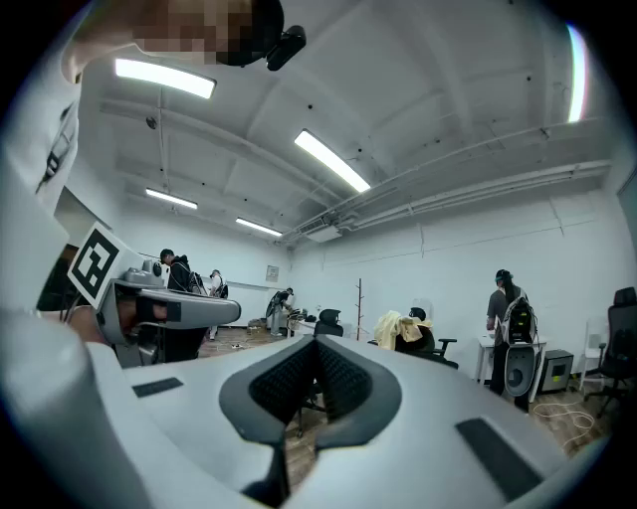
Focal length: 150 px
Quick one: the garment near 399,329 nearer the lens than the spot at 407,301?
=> yep
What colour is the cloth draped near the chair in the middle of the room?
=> Pale yellow
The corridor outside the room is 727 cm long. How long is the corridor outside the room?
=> The corridor is 727 cm long.
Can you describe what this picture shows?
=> A wide-angle view from a gripper shows a white-walled room with several people standing or working around desks, office chairs and equipment.
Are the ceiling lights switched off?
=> No, the ceiling lights are on.
